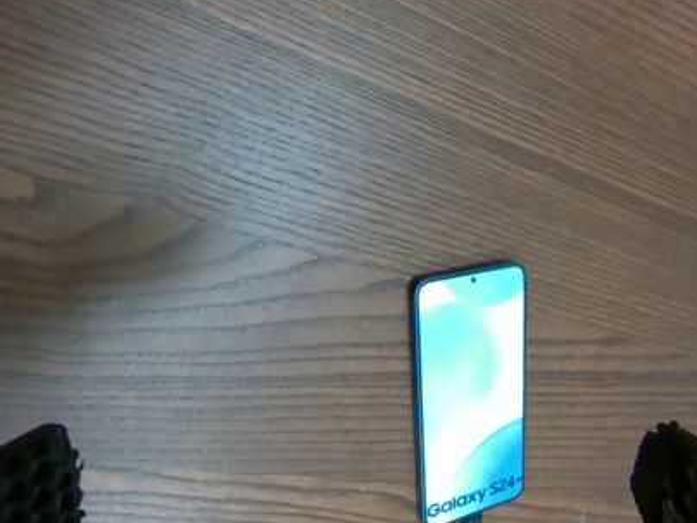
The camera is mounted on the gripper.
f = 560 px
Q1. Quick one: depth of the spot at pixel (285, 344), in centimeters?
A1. 28.7 centimeters.

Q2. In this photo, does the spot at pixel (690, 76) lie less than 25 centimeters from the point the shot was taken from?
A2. No.

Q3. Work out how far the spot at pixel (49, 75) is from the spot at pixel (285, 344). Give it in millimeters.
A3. 160 millimeters.

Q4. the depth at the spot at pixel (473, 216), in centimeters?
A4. 32.0 centimeters.

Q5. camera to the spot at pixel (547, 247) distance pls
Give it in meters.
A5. 0.346 meters.

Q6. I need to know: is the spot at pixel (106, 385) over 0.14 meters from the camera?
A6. Yes.

